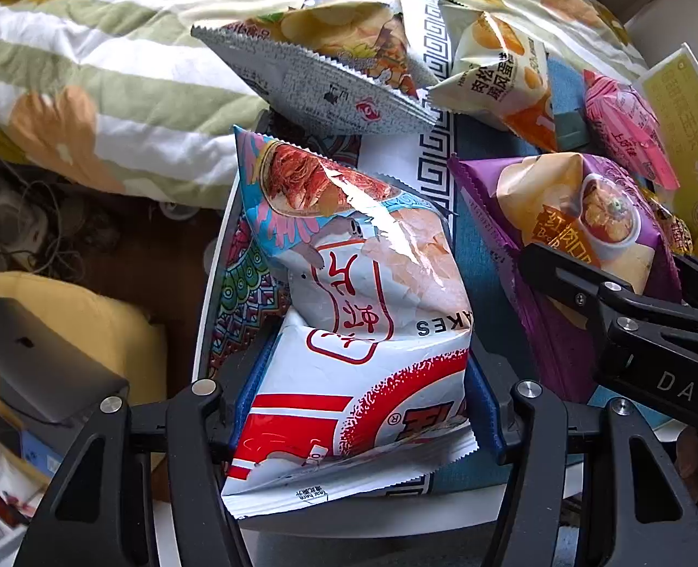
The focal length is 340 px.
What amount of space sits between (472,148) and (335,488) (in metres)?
0.206

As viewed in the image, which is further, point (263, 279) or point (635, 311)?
point (263, 279)

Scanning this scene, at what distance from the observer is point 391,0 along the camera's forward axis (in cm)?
11.5

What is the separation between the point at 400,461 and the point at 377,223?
71 mm

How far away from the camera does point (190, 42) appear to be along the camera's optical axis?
0.360 metres

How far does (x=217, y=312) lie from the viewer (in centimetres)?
13.6

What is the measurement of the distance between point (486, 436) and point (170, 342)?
0.845 meters

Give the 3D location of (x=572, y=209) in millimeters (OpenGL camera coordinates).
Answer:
(94, 28, -117)

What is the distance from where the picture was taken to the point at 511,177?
0.136 m

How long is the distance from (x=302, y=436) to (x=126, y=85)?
51.2 cm

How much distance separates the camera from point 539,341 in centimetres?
13.0

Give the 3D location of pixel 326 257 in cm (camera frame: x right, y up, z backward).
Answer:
(-0.6, 0.7, -9.1)

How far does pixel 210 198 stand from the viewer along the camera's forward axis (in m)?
0.418

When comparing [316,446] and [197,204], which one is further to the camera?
[197,204]

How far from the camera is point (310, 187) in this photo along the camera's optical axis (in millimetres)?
98

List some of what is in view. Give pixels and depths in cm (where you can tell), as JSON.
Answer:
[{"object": "round table", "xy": [369, 516], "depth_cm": 14.7}, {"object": "laptop", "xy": [26, 358]}]

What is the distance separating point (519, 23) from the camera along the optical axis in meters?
0.455

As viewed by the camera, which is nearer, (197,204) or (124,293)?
(197,204)
